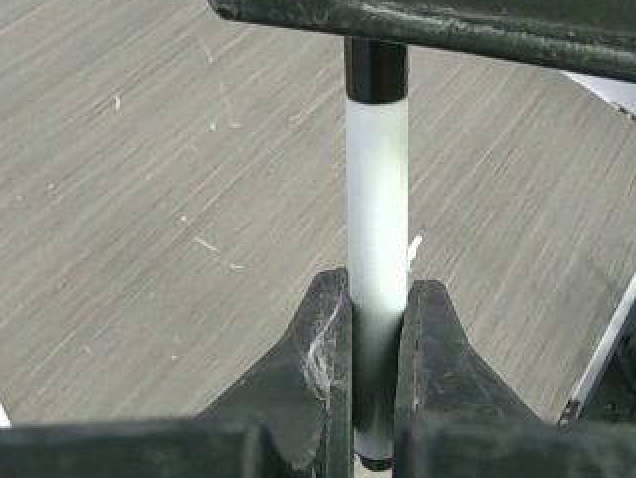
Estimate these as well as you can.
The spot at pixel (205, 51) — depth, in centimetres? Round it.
approximately 64 centimetres
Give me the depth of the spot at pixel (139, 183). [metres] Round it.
approximately 0.56 metres
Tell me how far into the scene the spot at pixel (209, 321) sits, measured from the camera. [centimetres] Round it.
approximately 52 centimetres
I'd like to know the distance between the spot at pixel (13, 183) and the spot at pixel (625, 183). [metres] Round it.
approximately 0.49 metres
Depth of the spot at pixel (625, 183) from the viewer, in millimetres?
approximately 672 millimetres
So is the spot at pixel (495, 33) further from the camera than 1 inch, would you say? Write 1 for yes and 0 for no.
1
